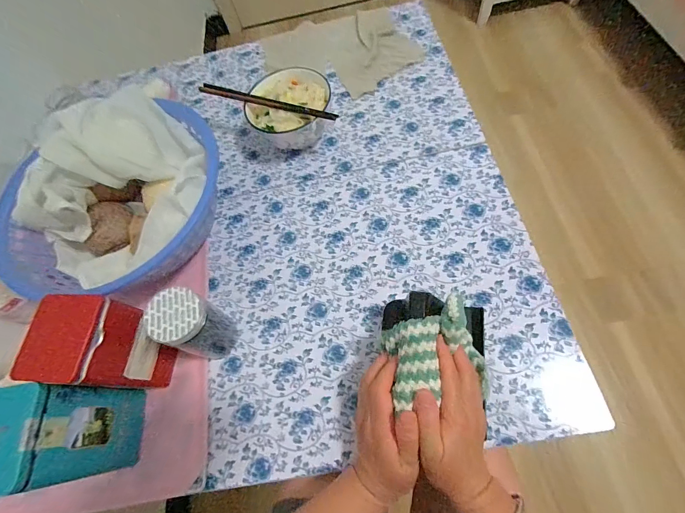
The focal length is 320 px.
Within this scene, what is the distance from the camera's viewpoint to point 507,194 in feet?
1.517

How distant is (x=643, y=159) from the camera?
43.72 inches

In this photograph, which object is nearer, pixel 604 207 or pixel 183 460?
pixel 183 460

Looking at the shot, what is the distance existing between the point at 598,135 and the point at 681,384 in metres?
0.853

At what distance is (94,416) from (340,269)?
312mm

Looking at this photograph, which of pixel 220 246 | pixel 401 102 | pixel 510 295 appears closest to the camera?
pixel 510 295

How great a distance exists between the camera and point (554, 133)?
1.220 meters

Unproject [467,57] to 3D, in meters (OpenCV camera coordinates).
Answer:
(0.541, -0.865, 1.405)

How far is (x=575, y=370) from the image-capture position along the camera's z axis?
1.181 feet

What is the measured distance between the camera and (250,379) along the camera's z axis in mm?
404

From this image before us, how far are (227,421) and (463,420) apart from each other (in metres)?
0.272

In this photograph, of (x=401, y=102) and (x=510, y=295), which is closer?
(x=510, y=295)

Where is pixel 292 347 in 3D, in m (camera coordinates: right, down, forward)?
(-0.063, 0.117, 0.413)

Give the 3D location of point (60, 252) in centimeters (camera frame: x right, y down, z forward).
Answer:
(-40.9, -0.5, 47.0)

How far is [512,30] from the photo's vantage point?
1.533 m

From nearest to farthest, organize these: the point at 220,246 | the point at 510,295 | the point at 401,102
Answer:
the point at 510,295 → the point at 220,246 → the point at 401,102

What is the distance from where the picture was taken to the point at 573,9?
1.535 meters

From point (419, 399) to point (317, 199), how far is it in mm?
325

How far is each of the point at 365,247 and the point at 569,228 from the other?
913mm

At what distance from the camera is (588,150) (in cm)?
117.1

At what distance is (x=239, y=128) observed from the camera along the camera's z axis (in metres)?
0.598

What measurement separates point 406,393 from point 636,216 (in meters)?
1.187

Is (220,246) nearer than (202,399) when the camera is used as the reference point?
No
